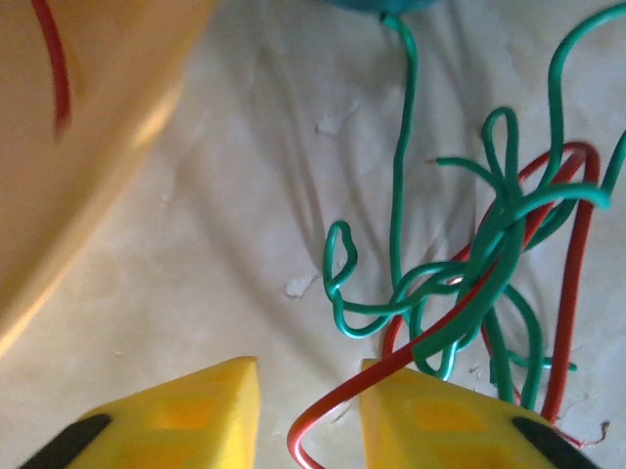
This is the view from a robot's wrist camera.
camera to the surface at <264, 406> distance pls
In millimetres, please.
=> 114 mm
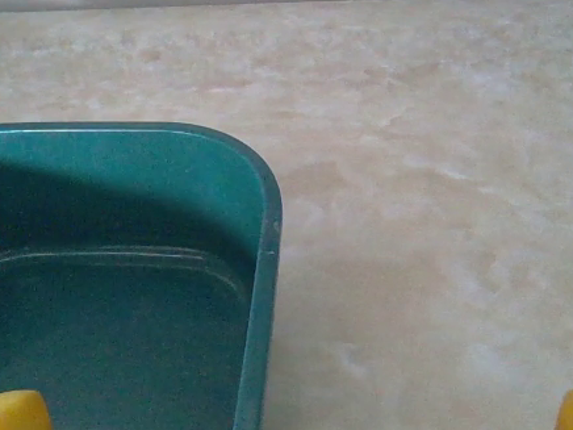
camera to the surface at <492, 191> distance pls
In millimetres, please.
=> 251 mm
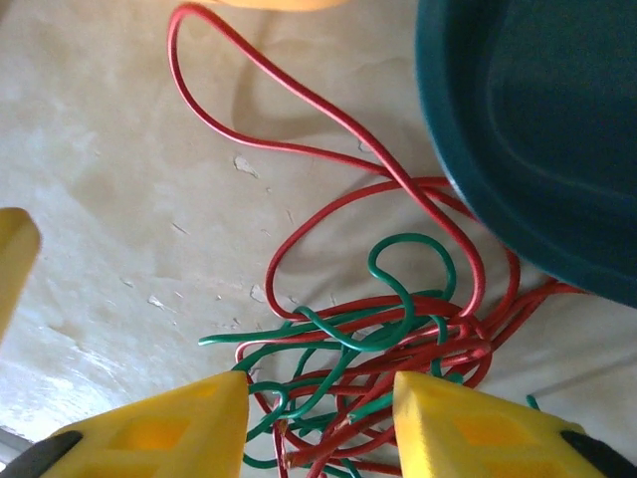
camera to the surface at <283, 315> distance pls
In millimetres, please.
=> 162 mm
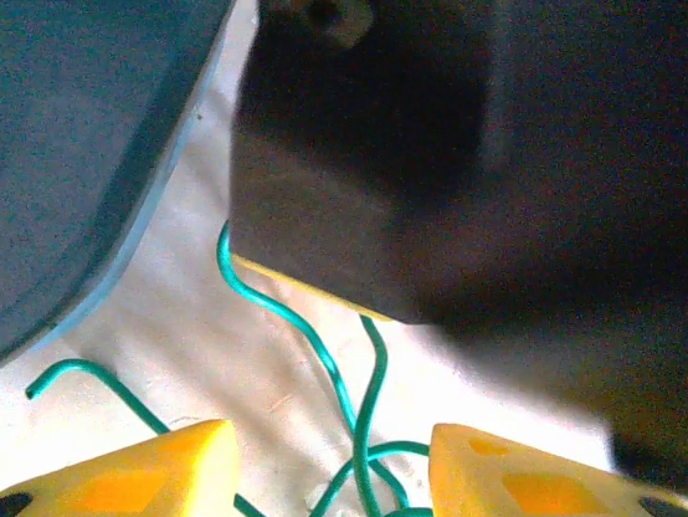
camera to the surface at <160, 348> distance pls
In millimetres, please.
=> 133 mm
